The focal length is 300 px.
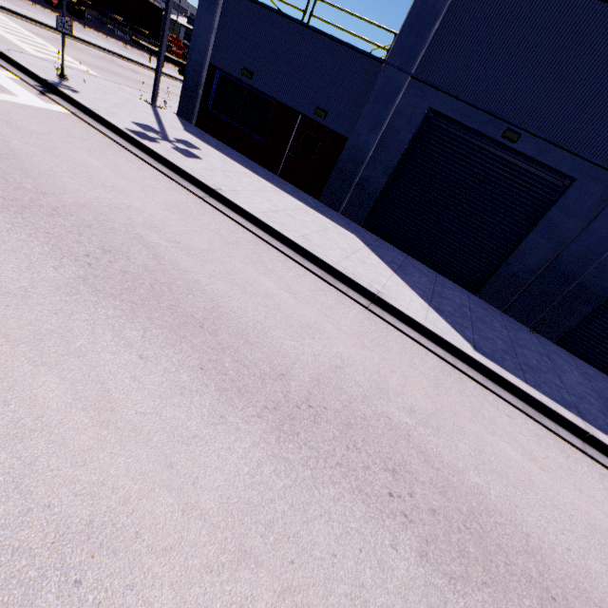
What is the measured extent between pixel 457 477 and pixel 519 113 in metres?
10.5

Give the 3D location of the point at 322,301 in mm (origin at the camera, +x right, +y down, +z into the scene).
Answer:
(381, -49, 6250)

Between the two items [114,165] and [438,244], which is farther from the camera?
[438,244]

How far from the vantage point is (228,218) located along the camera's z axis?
757cm

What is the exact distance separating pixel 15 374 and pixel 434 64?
12.6 metres

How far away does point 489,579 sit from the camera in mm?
3070

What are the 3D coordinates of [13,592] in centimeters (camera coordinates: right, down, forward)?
(-169, 168, 177)

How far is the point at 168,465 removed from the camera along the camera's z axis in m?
2.64

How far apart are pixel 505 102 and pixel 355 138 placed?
4608mm

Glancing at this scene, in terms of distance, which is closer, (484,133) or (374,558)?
(374,558)

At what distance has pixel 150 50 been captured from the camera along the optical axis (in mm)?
29438

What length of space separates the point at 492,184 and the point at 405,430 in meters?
9.66

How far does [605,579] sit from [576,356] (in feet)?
30.7

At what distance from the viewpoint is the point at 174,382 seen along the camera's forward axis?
10.9 ft

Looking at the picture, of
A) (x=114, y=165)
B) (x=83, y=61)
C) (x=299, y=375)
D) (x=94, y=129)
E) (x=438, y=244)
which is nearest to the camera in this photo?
(x=299, y=375)

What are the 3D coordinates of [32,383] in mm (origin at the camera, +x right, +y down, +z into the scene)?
(-2410, 705, 2701)

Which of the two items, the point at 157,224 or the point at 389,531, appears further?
the point at 157,224

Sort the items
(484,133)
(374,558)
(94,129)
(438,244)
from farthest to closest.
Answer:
(438,244) → (484,133) → (94,129) → (374,558)

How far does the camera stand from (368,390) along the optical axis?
4.61 meters

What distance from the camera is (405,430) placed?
14.0 feet

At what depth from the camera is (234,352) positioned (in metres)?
4.04

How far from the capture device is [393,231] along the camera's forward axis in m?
12.0

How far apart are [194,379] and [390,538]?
258 centimetres
